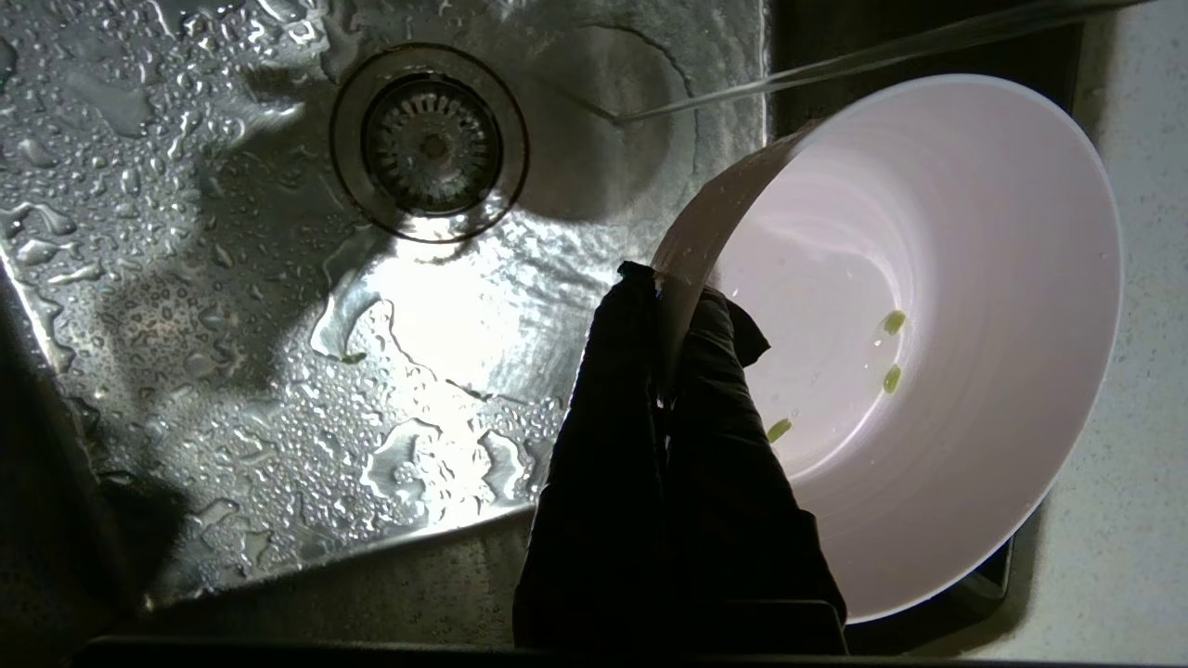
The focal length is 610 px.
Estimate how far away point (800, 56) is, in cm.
37.4
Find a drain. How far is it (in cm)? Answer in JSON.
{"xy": [427, 126], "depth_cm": 36.5}
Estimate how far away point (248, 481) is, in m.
0.387
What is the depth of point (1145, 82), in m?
0.265
